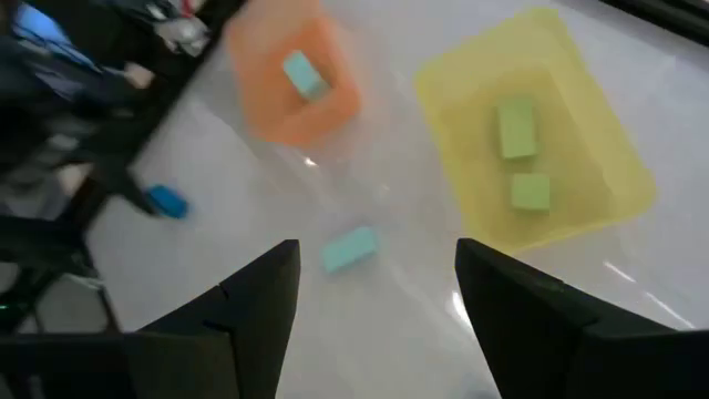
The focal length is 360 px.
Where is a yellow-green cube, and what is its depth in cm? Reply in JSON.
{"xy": [530, 183], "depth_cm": 30.7}
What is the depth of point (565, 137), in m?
0.327
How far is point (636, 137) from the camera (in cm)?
30.4
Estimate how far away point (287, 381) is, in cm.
41.8
